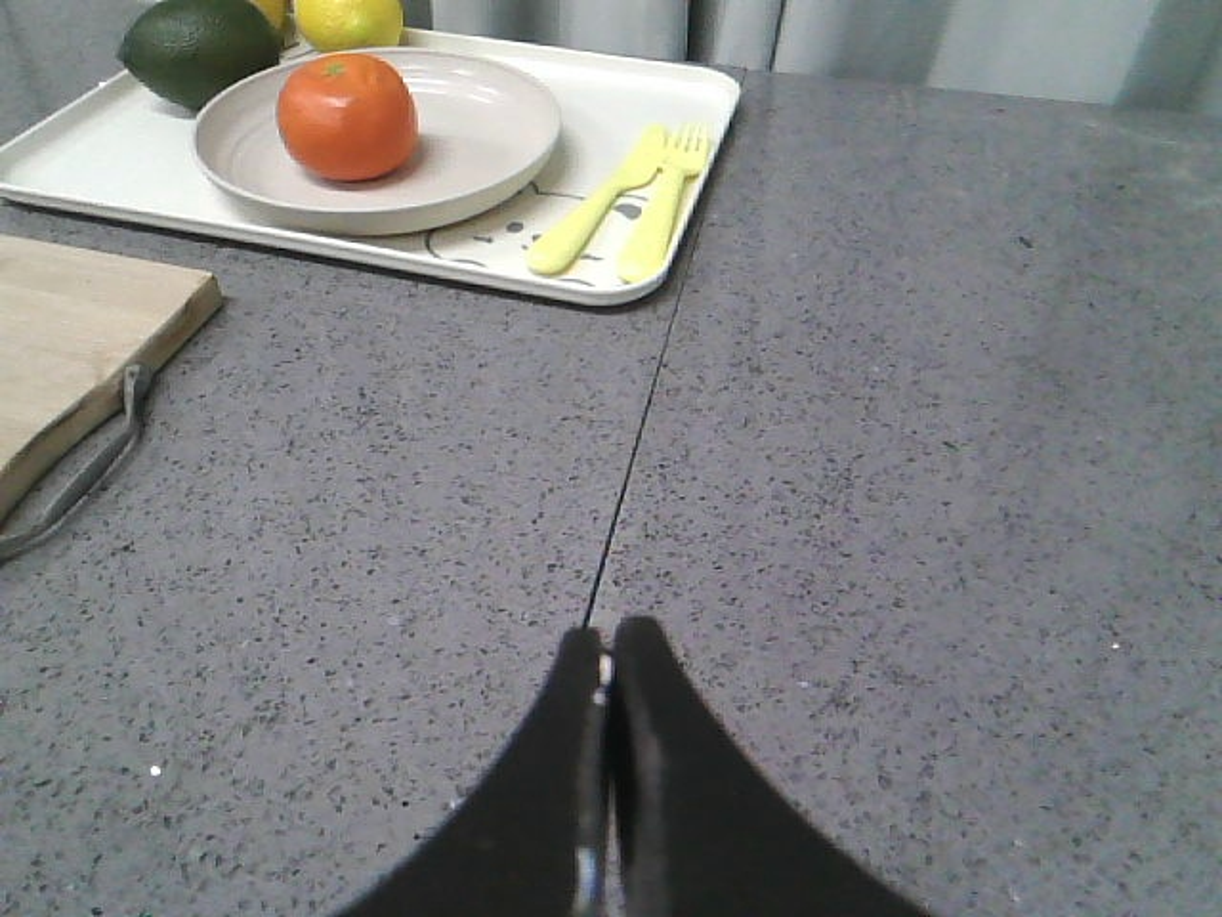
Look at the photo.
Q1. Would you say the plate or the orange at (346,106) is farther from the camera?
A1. the plate

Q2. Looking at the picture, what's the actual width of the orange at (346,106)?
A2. 7.0 centimetres

